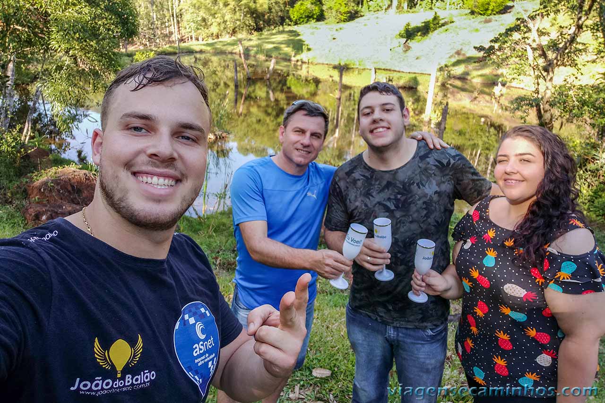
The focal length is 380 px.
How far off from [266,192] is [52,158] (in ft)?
36.6

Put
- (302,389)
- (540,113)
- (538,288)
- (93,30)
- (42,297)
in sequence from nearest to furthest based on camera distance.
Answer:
(42,297) < (538,288) < (302,389) < (93,30) < (540,113)

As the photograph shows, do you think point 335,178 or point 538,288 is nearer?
point 538,288

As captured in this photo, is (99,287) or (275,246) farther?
(275,246)

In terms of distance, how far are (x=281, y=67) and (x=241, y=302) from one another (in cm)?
4221

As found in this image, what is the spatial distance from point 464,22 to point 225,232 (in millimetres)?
41862

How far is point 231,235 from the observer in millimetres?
8352

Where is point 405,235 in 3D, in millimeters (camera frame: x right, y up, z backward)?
(684, -229, -2500)

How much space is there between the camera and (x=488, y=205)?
2.21 meters

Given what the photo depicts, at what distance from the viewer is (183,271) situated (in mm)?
1472

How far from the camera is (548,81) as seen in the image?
39.4ft

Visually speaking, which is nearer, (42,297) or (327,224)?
(42,297)

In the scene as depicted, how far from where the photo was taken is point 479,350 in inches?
83.4

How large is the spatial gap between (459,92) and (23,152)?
92.5ft

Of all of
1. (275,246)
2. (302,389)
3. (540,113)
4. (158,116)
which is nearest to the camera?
(158,116)

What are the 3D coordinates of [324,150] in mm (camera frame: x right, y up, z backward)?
(932, 2212, -16344)

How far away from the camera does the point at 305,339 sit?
131 inches

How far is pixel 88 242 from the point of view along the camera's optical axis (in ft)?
3.83

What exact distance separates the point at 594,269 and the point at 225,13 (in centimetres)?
5560

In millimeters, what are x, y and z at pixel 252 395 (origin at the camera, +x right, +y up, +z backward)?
(-201, -773, -1505)

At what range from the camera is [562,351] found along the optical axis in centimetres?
180

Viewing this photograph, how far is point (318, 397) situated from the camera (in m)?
3.27

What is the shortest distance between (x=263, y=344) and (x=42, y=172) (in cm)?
934
